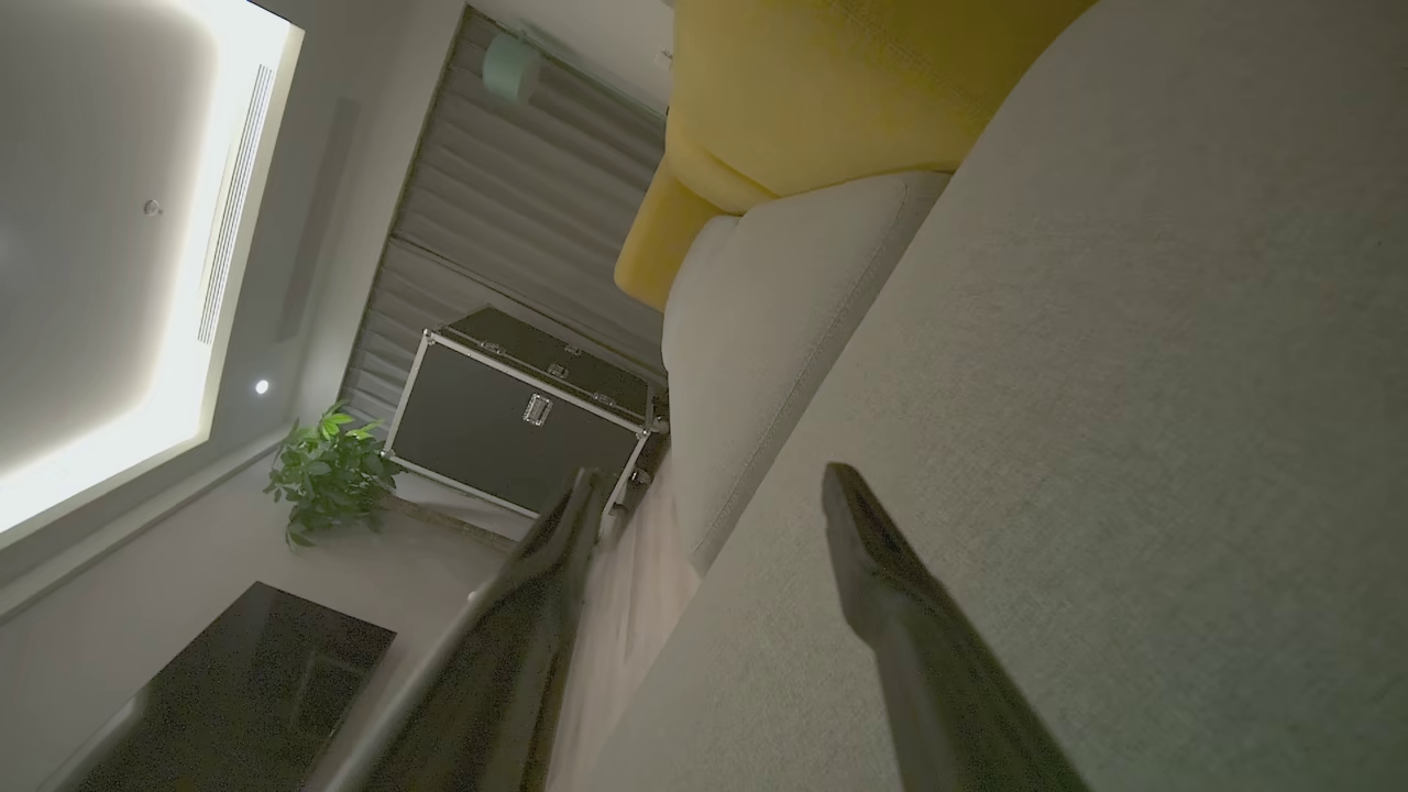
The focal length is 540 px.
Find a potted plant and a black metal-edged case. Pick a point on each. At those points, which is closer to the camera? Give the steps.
Potted plant: pixel (326, 473), depth ≈ 305.0 cm
Black metal-edged case: pixel (517, 430), depth ≈ 274.6 cm
Comparison: 274.6 < 305.0
Closer to the camera: black metal-edged case
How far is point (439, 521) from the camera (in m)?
3.455
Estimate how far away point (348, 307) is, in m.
3.527
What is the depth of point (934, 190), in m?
0.564
